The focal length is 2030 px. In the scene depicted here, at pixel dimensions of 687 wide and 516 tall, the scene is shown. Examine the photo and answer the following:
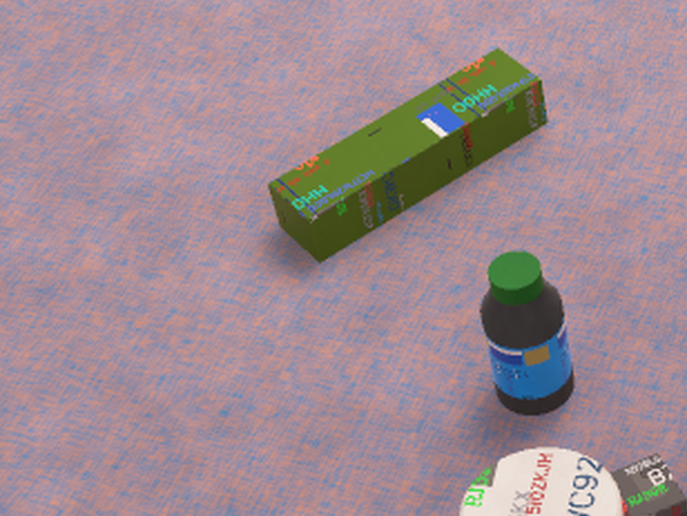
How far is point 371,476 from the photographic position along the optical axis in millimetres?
1172

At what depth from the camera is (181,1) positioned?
5.009ft

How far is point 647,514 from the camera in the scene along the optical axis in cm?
108.6

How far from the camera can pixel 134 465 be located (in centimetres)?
121.3
